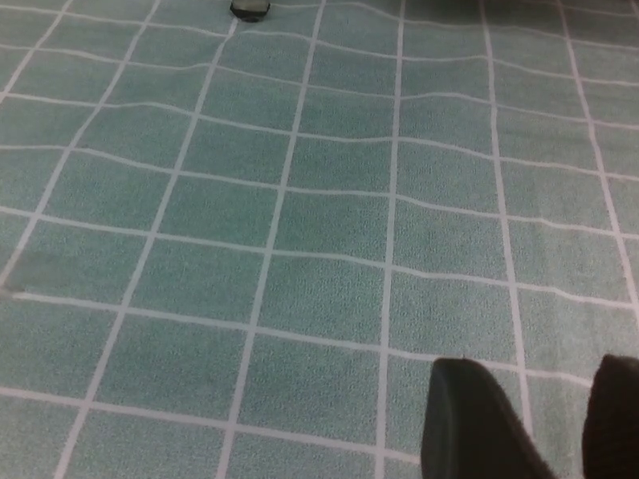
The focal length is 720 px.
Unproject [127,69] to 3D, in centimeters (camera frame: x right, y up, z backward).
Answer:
(-11.9, 10.6, -44.1)

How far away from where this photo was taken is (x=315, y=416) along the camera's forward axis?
267mm

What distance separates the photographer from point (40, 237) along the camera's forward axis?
32.7 cm

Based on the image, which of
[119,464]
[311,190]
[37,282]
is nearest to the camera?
[119,464]

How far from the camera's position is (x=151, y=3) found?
1.658 feet

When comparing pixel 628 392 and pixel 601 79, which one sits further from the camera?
pixel 601 79

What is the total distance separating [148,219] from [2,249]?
67 mm

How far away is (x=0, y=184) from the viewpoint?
351 mm

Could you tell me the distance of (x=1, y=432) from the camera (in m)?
0.251

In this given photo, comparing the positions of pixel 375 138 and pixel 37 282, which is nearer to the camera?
pixel 37 282

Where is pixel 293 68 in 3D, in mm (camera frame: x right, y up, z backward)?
(-16, 107, -452)

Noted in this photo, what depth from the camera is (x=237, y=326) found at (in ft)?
0.971

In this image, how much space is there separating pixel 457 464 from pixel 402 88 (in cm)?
36.9

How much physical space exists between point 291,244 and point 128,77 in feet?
0.571

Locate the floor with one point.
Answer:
(223, 218)

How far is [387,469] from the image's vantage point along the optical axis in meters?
0.252

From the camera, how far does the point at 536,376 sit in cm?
28.5

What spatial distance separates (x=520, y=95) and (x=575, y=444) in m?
0.237
